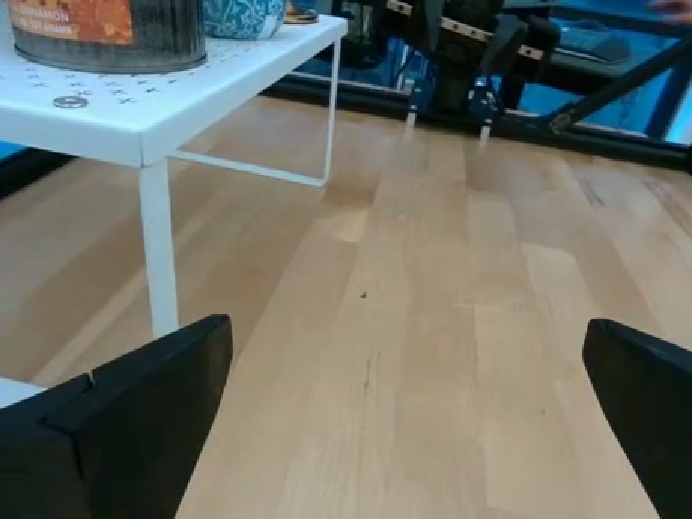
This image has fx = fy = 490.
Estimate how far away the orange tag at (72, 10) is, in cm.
18.6
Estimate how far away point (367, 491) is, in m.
0.22
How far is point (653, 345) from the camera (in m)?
0.09
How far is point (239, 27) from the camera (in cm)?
27.1
